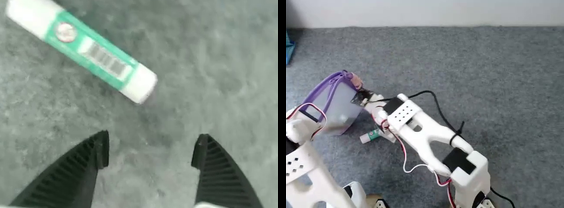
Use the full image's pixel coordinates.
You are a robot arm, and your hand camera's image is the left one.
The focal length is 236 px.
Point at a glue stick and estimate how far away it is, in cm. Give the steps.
Position in the image: (81, 48)
Edges: (71, 57), (91, 29)
Size in the image = √((91 - 71)² + (57 - 29)²) = 34 px
Actual size ≈ 1.8 cm
Depth = focal length × actual size / size in the image = 236 × 1.8 / 34 = 12.5 cm
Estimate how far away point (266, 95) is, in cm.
15.1
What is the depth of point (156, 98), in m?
0.15
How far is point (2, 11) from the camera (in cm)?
13.0
